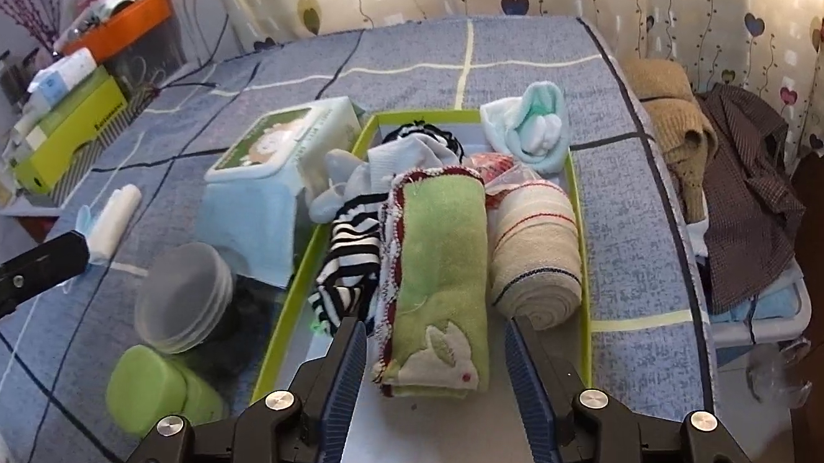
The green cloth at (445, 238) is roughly 40 millimetres across.
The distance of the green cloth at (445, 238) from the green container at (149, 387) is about 171 millimetres.
